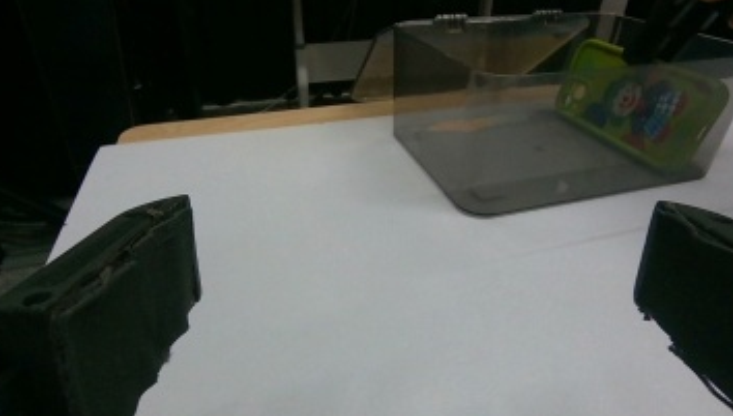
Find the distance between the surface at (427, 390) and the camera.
Roughly 0.196 metres.
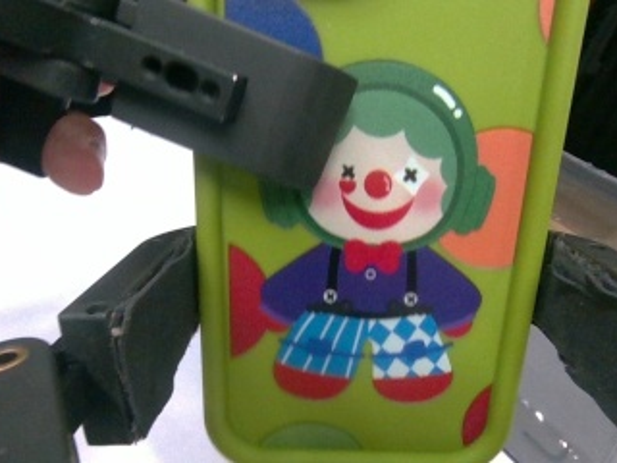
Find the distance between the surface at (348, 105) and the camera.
Roughly 0.081 metres.
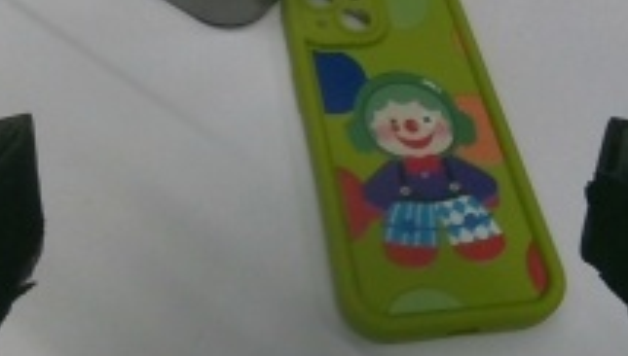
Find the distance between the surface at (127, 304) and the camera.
Roughly 0.203 metres.
